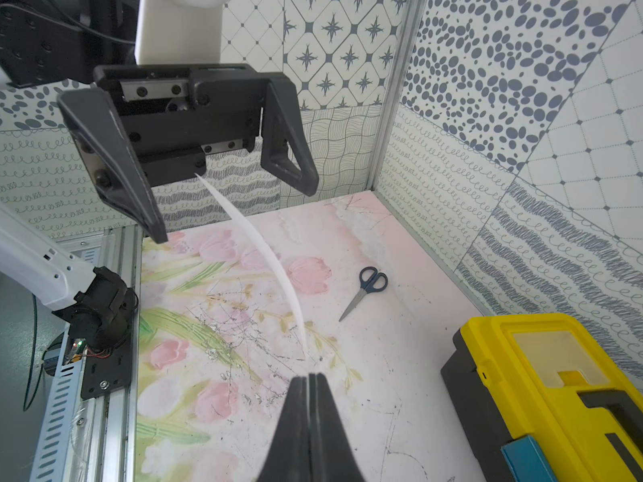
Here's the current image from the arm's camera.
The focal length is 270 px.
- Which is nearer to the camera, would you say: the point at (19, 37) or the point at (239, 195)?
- the point at (19, 37)
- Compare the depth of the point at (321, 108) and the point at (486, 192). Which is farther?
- the point at (321, 108)
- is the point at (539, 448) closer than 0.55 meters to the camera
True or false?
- true
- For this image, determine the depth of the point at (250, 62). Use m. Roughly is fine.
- about 0.59 meters
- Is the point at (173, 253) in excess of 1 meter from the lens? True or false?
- false
